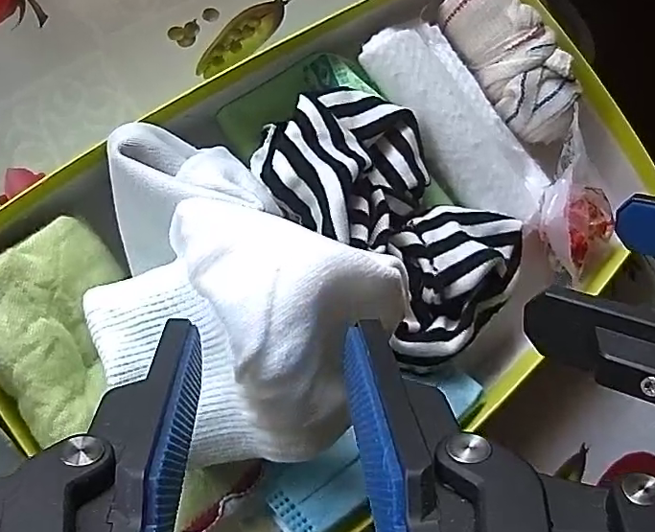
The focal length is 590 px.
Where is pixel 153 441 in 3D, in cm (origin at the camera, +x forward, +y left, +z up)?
(8.5, 2.6, -2.7)

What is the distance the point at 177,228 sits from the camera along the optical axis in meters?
0.150

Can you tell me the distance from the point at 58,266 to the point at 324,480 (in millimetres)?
108

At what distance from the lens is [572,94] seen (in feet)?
0.782

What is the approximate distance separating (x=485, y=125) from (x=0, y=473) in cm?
22.3

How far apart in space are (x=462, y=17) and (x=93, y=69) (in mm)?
161

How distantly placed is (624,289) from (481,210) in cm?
10.9

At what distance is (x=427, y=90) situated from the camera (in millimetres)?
223

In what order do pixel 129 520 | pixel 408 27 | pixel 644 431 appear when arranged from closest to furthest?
pixel 129 520 < pixel 408 27 < pixel 644 431

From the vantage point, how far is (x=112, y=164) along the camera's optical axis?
0.163 metres

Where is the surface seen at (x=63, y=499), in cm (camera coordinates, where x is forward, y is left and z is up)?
(7.0, 3.4, -3.3)

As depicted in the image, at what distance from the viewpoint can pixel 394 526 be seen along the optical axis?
0.077 m

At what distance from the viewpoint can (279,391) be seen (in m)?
0.136

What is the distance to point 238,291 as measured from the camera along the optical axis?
0.135 metres

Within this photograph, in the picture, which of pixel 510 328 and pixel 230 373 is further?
pixel 510 328

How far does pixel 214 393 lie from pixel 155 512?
7.0 centimetres

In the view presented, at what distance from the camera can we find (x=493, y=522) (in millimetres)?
70

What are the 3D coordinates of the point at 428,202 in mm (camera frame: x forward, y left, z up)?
(233, -40, 25)

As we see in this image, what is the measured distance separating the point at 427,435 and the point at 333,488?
103mm

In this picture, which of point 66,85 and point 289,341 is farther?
point 66,85

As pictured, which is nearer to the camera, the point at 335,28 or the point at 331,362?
the point at 331,362

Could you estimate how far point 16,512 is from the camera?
0.066 m

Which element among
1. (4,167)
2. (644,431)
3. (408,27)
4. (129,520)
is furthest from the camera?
(644,431)
